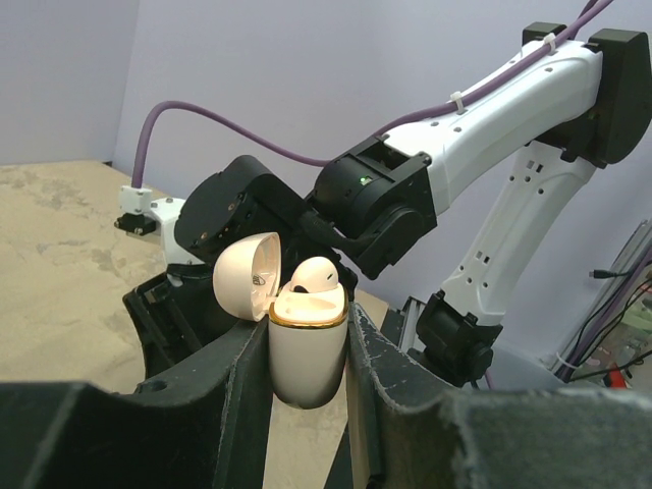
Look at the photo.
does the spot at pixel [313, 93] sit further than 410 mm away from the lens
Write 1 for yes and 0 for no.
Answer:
1
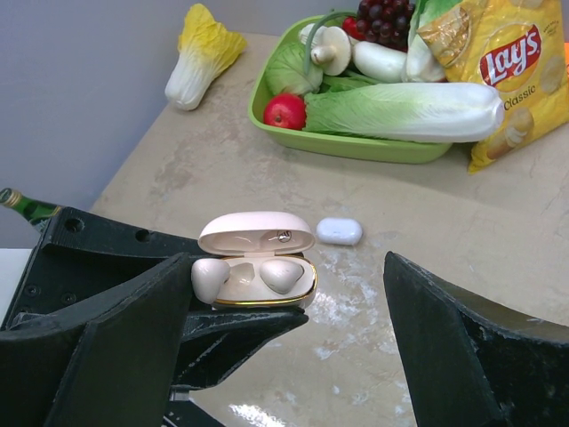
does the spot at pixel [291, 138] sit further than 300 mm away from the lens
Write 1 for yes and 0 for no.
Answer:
1
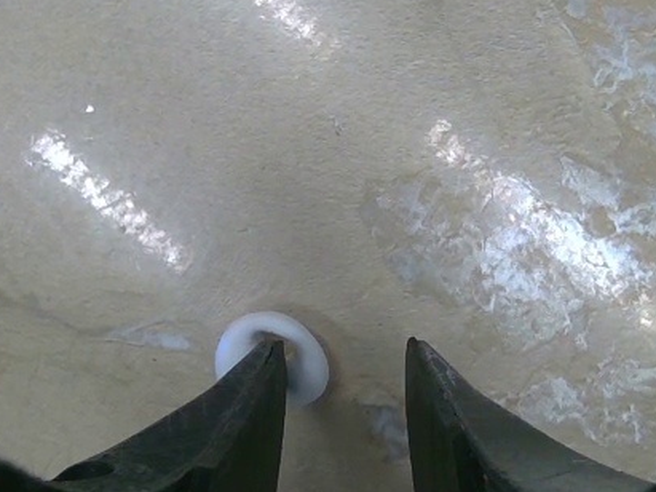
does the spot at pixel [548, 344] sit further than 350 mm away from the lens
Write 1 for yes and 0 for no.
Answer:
0
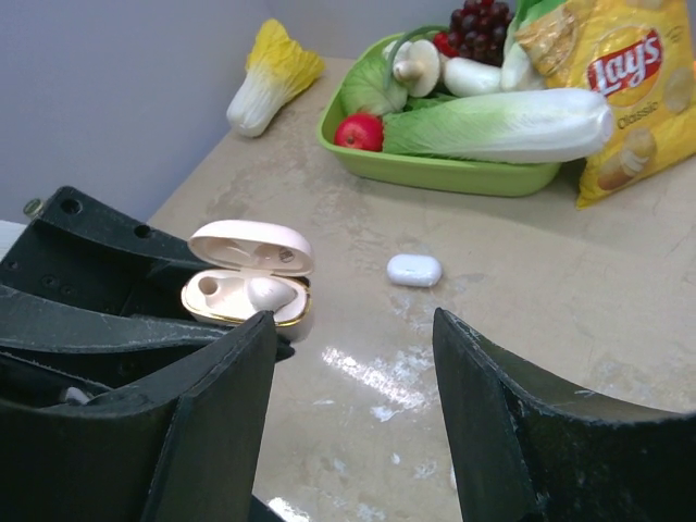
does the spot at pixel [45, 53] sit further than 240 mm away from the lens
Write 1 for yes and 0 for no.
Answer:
1
